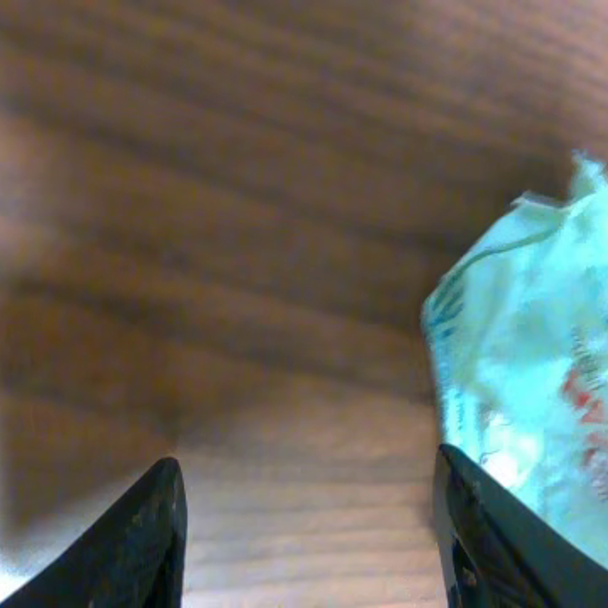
How much space is there between your fingertips and the packet at x=568, y=357 (millimetres)? Just the number.
Answer:
71
